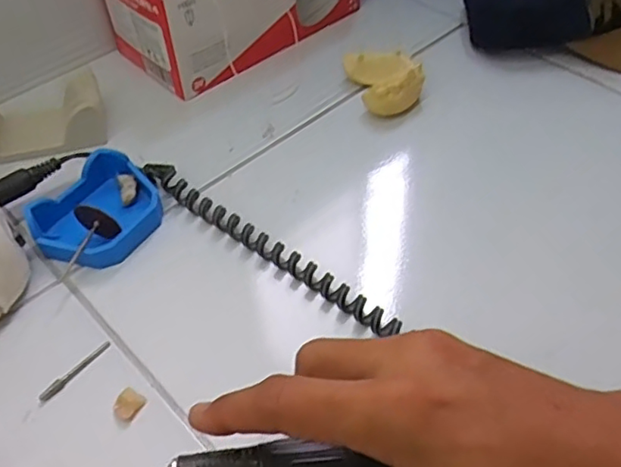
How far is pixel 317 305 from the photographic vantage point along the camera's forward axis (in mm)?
346

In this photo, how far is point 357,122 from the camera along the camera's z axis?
1.503 feet

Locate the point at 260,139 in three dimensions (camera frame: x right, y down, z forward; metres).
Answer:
(-0.037, -0.070, 0.446)

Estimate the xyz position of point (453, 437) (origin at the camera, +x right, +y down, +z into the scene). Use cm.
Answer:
(4.7, 6.8, 20.0)

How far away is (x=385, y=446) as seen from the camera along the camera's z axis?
0.671ft

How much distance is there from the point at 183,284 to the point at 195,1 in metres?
0.206

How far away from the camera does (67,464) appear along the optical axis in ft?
0.957

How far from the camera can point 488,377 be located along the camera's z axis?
0.219 m

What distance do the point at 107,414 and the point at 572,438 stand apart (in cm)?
22.1

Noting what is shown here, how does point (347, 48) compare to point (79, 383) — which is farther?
point (347, 48)

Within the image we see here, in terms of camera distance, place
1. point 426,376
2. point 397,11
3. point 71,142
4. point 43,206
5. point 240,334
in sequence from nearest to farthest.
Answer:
point 426,376
point 240,334
point 43,206
point 71,142
point 397,11

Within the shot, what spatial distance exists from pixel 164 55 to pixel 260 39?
0.255ft

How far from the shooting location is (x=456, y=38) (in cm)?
52.0

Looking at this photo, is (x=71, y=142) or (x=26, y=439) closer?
(x=26, y=439)

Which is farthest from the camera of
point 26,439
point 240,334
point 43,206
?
point 43,206

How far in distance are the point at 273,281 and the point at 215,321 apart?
1.60 inches

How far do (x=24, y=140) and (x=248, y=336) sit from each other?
0.783ft

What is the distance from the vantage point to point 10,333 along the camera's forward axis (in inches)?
13.39

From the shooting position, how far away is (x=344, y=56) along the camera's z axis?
0.487 meters

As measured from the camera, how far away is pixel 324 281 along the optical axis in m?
0.346

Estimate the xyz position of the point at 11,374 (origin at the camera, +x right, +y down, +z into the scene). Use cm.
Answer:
(-16.0, 7.6, 32.3)

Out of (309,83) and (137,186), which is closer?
(137,186)

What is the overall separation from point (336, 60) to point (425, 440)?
36.0cm
